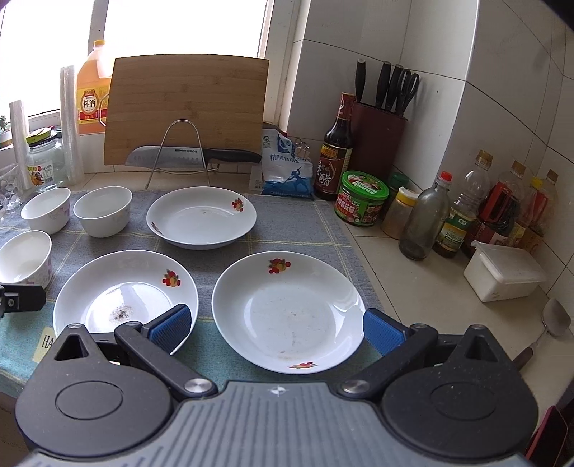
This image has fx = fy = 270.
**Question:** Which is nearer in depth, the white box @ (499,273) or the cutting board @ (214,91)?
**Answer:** white box

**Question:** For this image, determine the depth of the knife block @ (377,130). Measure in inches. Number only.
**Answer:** 20.4

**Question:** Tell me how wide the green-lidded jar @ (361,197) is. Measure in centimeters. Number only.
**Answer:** 9.4

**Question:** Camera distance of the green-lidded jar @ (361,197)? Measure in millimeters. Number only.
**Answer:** 497

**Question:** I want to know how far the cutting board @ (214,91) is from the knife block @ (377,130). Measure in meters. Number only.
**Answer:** 0.359

